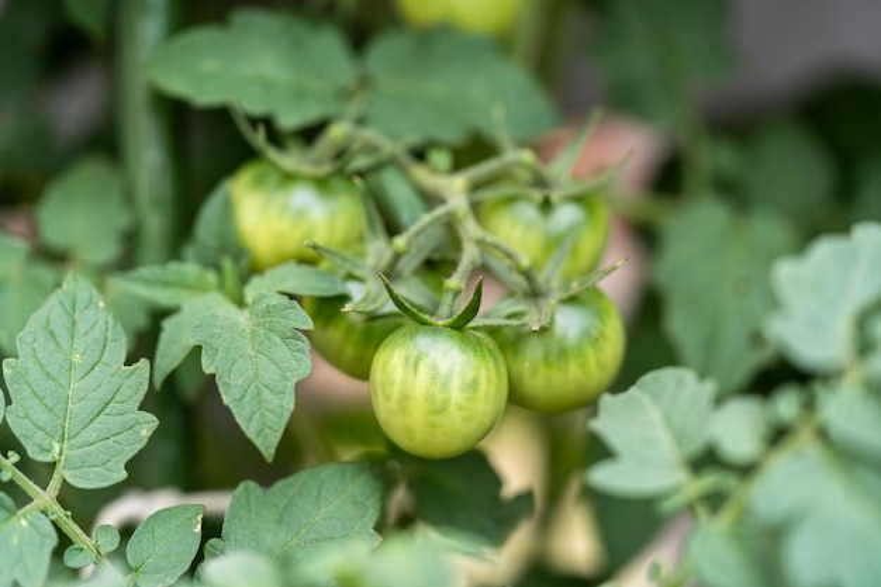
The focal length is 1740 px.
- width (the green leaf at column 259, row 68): 2.9 cm
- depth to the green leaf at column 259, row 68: 47.1 cm
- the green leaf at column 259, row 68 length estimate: 5.5 cm
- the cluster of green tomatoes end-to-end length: 9.2 cm
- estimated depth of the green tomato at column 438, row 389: 37.3 cm
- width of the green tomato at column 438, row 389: 2.9 cm
